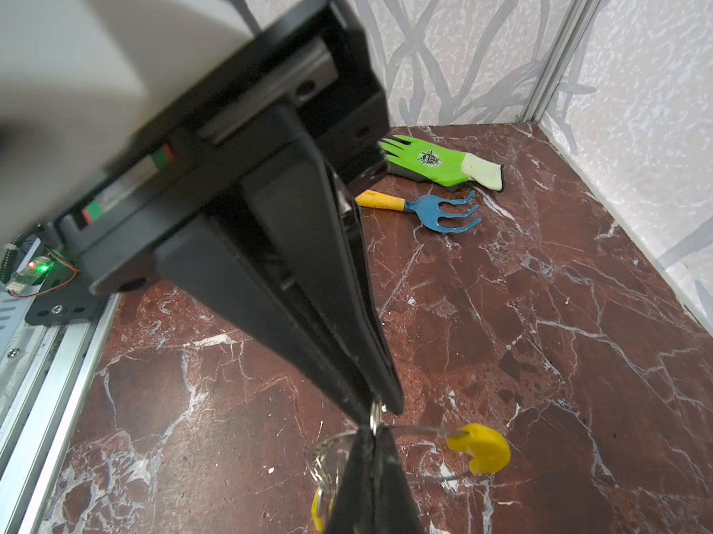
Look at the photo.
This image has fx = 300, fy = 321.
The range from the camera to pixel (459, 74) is 0.60 m.
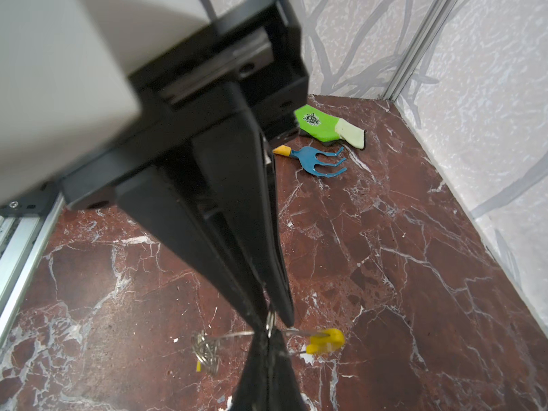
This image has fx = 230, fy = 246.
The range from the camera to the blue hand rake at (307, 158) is 0.47 m.
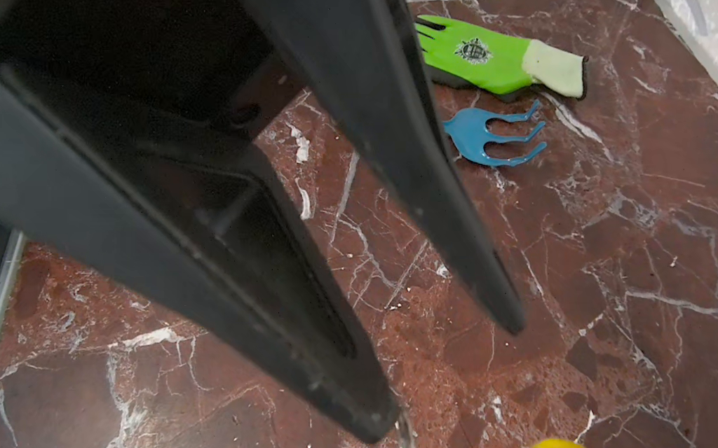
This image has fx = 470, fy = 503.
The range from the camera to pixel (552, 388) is 0.33 m.
